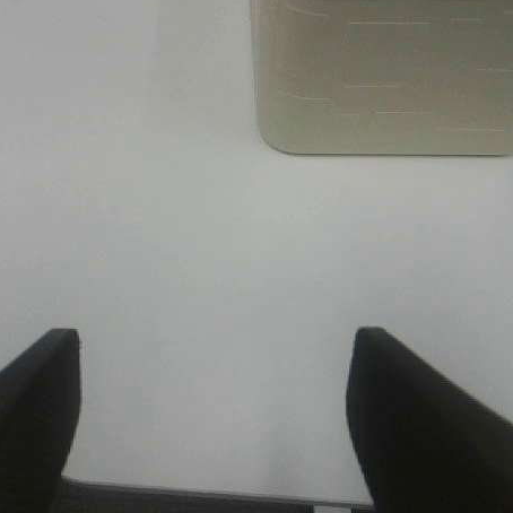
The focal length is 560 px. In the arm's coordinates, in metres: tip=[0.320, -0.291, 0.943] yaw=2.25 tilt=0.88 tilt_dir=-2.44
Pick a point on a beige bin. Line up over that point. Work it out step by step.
Beige bin: at (414, 68)
Spot straight below the gripper: (218, 472)
Offset right in the picture ≈ 0.119 m
Offset up in the picture ≈ 0.214 m
Picture right, in the arm's axes = (cos(yaw), sin(yaw)) = (cos(2.25), sin(2.25)) = (-0.628, 0.778)
Picture up, in the arm's axes = (-sin(yaw), cos(yaw)) = (-0.778, -0.628)
Move = offset right · picture right + offset up · picture up = 0.119 · (-0.628, 0.778) + 0.214 · (-0.778, -0.628) = (-0.241, -0.042) m
Target = tip + move = (0.320, -0.291) + (-0.241, -0.042) = (0.079, -0.333) m
Distance to move = √((-0.241)² + (-0.042)²) = 0.245 m
Lined up to begin with (within 0.02 m)? 0.245 ≥ 0.02, so no
